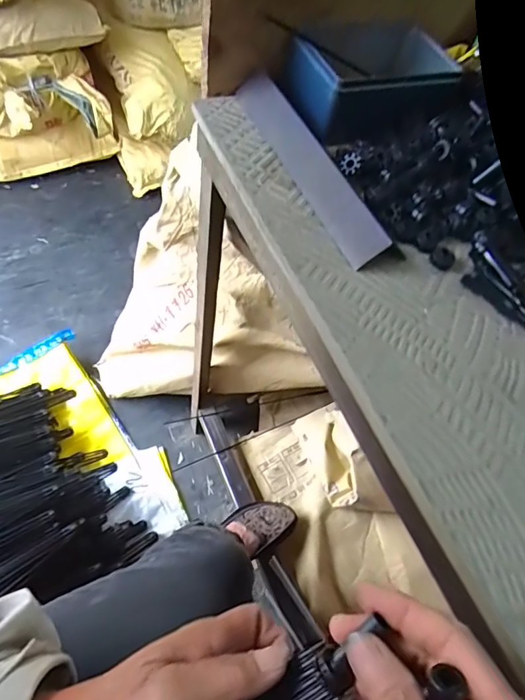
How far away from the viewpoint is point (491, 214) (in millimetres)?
422

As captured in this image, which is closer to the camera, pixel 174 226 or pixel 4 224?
pixel 174 226

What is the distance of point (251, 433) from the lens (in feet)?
3.432

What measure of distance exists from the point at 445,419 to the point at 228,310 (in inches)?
22.32

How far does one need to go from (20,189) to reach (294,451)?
4.031 feet

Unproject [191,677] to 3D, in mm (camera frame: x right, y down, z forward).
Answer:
(-31, 143, 212)

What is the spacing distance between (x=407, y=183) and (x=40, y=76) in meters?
1.367

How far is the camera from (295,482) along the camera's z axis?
986 millimetres

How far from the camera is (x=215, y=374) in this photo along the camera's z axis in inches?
38.23

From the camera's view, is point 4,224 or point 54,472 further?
point 4,224

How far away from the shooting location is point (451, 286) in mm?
389

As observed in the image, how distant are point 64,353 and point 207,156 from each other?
31.37 inches

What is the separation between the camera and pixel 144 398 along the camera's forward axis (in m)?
1.141

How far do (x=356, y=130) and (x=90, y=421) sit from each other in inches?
35.77

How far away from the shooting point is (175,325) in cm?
92.0

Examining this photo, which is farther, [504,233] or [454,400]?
[504,233]

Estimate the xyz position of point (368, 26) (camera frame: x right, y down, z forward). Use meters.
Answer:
(0.105, -0.322, 0.480)

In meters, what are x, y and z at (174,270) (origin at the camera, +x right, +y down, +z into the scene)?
(-0.155, -0.140, 0.852)

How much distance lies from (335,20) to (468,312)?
1.031ft

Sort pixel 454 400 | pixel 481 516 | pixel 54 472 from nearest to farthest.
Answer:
pixel 481 516, pixel 454 400, pixel 54 472

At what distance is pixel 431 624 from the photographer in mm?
199

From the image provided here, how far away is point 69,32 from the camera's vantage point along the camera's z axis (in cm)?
126.3

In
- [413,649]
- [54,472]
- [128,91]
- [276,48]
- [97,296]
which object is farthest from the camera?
[128,91]
